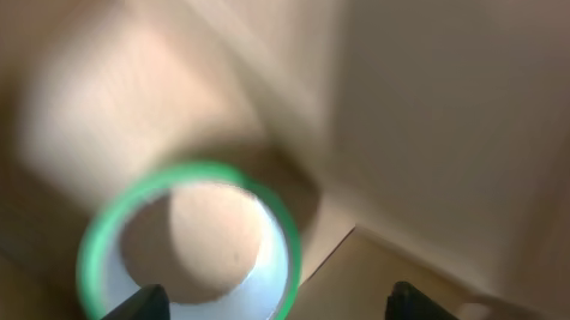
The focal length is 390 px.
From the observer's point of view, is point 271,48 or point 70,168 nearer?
point 271,48

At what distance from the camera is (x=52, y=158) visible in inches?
7.54

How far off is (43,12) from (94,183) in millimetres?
83

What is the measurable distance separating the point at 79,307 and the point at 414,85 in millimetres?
197

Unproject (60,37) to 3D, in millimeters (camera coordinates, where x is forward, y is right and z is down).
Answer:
(188, -110, -60)

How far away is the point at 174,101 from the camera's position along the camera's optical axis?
0.206 metres

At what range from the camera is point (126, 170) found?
20.2 cm

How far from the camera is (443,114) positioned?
0.141 m

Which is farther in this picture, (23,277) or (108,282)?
(23,277)

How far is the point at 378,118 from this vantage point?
0.134 meters

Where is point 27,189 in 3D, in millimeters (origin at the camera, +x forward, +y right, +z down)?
(189, -129, 15)

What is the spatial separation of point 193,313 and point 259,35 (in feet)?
0.514

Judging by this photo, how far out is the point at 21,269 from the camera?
7.54 inches

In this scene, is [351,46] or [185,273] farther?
[185,273]

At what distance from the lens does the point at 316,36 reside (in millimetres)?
125

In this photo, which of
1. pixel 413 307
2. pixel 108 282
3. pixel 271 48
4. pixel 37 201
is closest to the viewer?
pixel 413 307

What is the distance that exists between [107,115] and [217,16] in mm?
108

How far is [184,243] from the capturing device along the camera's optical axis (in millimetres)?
213

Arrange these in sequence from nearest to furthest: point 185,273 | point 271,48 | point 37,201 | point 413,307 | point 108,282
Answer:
point 413,307
point 271,48
point 108,282
point 37,201
point 185,273

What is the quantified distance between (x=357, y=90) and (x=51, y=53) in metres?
0.153

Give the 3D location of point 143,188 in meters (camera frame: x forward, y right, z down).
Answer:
(0.161, -0.059, 0.012)

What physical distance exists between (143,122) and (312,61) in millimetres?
114

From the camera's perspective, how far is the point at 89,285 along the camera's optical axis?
0.158m
